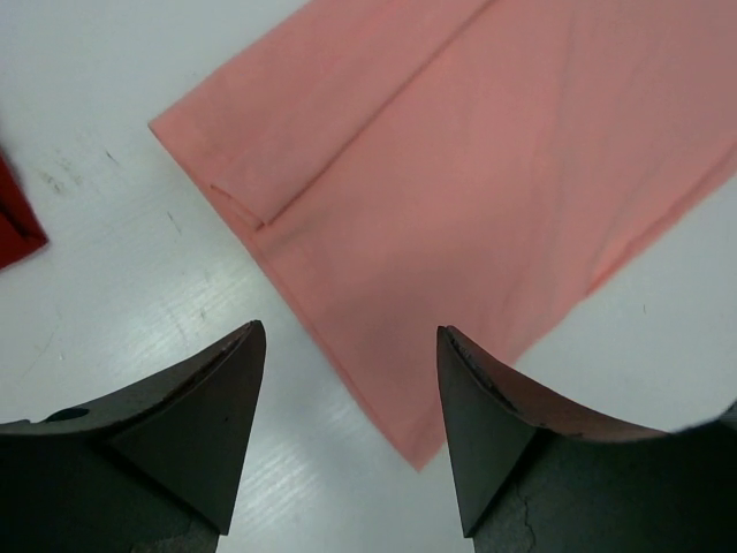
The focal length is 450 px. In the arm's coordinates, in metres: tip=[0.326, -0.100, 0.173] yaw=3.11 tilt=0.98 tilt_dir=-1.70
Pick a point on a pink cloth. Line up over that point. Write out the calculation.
Pink cloth: at (423, 164)
Spot straight below the gripper: (323, 326)
Error right in the picture ≈ 0.070 m
Error up in the picture ≈ 0.118 m
Picture right, in the arm's axes = (cos(yaw), sin(yaw)) = (cos(3.11), sin(3.11)) = (-1.000, 0.032)
Picture up, in the arm's axes = (-sin(yaw), cos(yaw)) = (-0.032, -1.000)
Move = error right × picture right + error up × picture up = 0.070 × (-1.000, 0.032) + 0.118 × (-0.032, -1.000) = (-0.074, -0.116) m
Goal = tip + move = (0.326, -0.100) + (-0.074, -0.116) = (0.252, -0.216) m
Distance to move = √((-0.074)² + (-0.116)²) = 0.138 m
Lined up before the move (within 0.02 m)? 0.138 ≥ 0.02, so no
